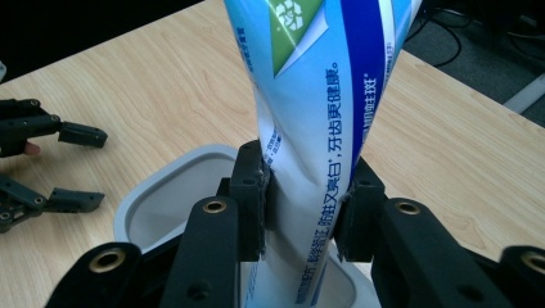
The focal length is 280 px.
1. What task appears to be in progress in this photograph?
Gripping and moving a tube
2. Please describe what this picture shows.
A black gripper holds a blue and white tube with Chinese text above a grey tray on a wooden table, while another black gripper is visible at the left.
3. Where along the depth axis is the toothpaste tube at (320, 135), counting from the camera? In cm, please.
7.0
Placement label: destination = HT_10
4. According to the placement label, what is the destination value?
HT_10
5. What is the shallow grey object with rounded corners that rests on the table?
It is a grey plastic tray or container.
